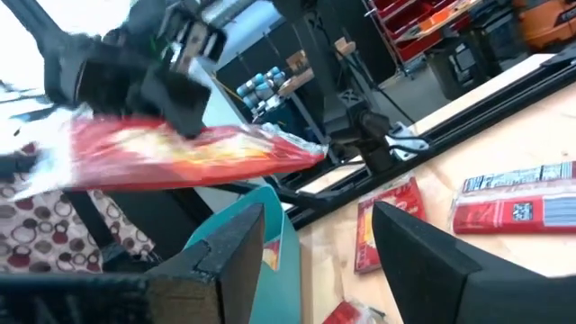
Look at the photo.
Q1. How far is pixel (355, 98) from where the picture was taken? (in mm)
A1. It's about 488mm away.

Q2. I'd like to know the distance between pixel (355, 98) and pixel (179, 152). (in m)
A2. It's about 0.357m.

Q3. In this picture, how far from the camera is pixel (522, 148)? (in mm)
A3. Estimated at 390mm.

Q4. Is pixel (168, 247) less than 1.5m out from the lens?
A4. no

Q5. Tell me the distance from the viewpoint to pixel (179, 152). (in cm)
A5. The camera is 20.1cm from pixel (179, 152).

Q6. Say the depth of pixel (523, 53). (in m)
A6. Close to 2.272m.

